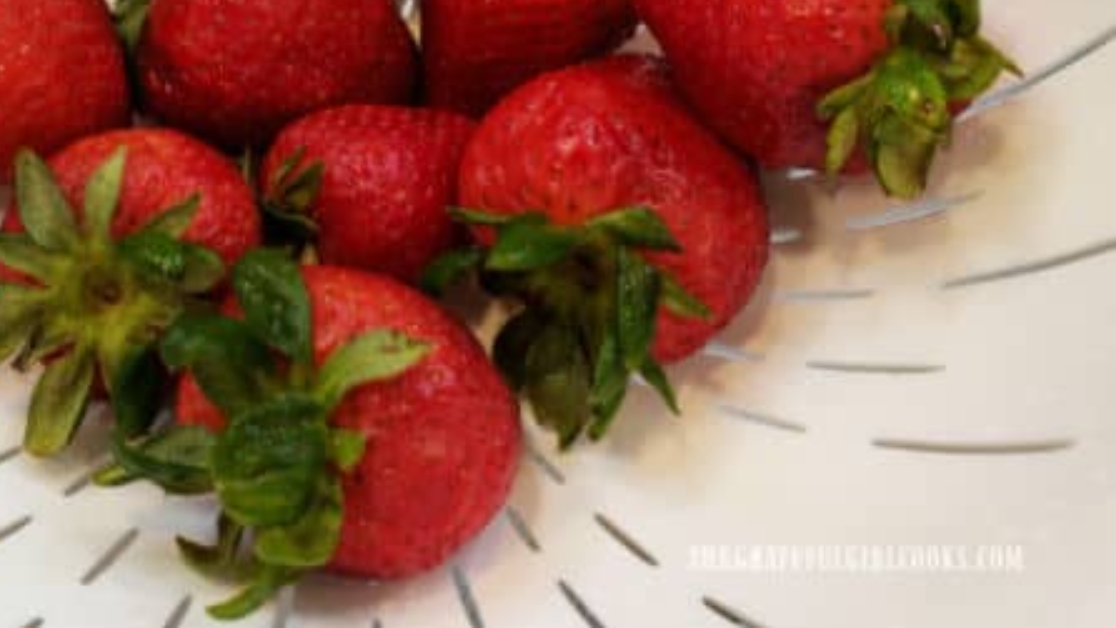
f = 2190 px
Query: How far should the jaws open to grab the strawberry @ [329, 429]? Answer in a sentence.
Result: It measures about 3.8 centimetres.
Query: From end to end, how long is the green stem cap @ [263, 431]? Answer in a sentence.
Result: I'd say 4.6 centimetres.
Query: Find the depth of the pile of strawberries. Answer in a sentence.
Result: It's 32.6 centimetres away.
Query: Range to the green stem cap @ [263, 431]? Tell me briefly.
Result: Looks like 27.1 centimetres.
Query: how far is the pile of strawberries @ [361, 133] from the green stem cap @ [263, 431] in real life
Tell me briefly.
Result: Close to 6.6 centimetres.
